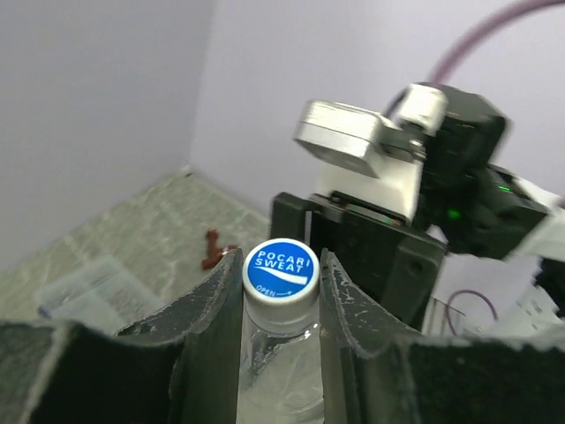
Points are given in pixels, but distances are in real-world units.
- spatial distance the point at (412, 244) to the point at (538, 314): 16.3 in
- spatial distance the point at (528, 259) to the point at (14, 160): 37.2 in
- spatial distance the point at (129, 49) to the point at (125, 101): 3.7 in
- sensor-to-point at (14, 160) distance: 23.0 in
- lens-to-point at (528, 259) distance: 30.1 in
- depth reading for the point at (538, 314): 18.9 in
- the point at (24, 44) depth from viewpoint: 20.1 in
- z offset the point at (129, 49) from the point at (412, 244): 18.7 in
